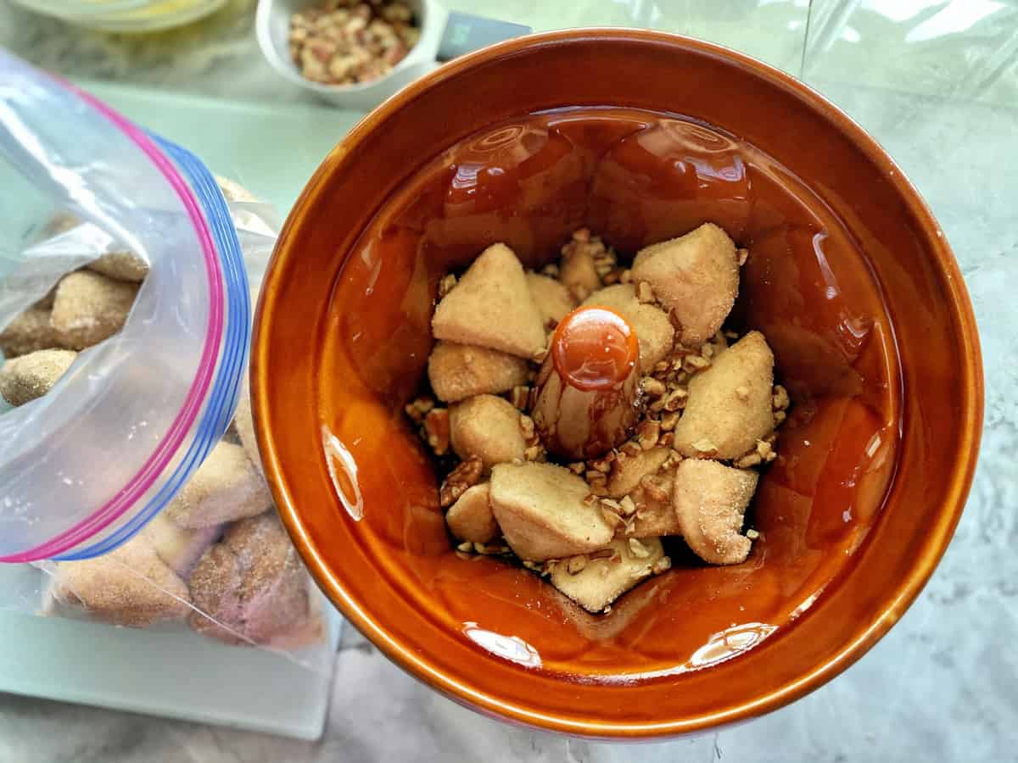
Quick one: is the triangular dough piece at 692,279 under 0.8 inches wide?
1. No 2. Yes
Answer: 1
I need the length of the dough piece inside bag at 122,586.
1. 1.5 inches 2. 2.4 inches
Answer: 2
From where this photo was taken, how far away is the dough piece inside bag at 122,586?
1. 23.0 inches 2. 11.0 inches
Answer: 1
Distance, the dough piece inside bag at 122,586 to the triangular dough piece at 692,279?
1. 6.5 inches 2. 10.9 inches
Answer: 2
